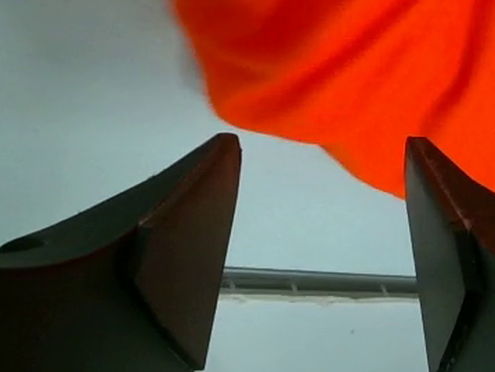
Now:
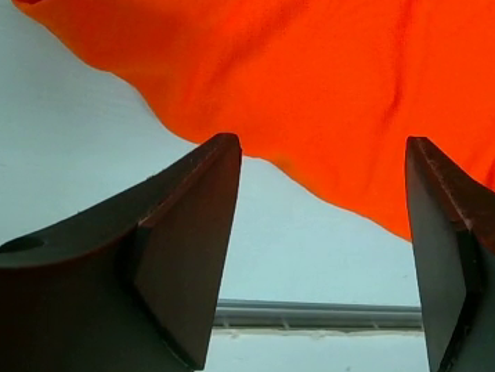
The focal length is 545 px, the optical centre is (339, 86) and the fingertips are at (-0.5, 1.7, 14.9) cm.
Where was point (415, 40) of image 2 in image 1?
[493, 23]
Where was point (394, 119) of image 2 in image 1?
[453, 107]
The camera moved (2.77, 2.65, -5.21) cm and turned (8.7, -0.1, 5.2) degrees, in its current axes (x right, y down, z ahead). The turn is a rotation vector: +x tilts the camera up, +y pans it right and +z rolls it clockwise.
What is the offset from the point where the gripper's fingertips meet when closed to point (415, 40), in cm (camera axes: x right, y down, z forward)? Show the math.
In image 1: (493, 23)
Lens distortion: small
With the camera's turn undone = (493, 23) rotated by (-8.7, 0.1, -5.2) degrees = (490, 92)
Parallax in x = 490 − 415 = 75 px
Pixels from centre = 490 − 339 = 151 px
Depth = (focal length × move right − pixels from centre × move ahead) / parallax = (545 × 2.77 − 151 × (-5.21)) / 75 = (1509.65 − (-786.71)) / 75 = 2296.36 / 75 = 30.6 cm
Right of the camera = (x − centre x) × depth / focal length = (415 − 339) × 30.6 / 545 = 4.3 cm
Down from the camera = (y − centre y) × depth / focal length = (40 − 86) × 30.6 / 545 = -2.6 cm
From the fingertips = (right, down, depth) − fingertips = (4.3, -2.6, 30.6) − (-0.5, 1.7, 14.9) = (4.8, -4.3, 15.7) cm
Would the fingertips close on that exact spot? no
